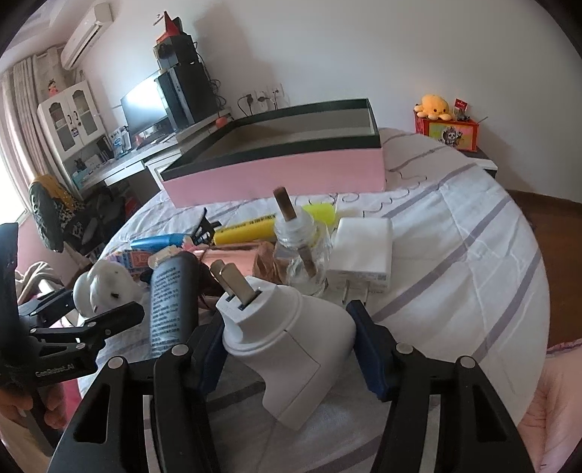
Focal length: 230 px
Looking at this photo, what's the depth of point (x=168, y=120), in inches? 52.3 inches.
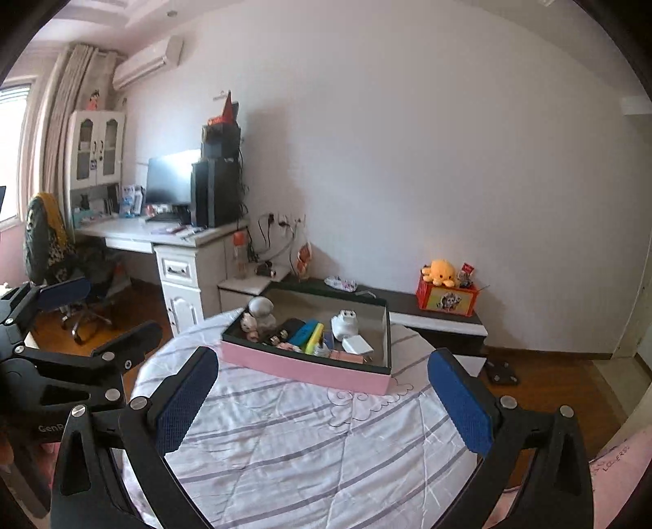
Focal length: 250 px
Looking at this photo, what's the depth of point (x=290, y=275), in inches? 60.9 inches.
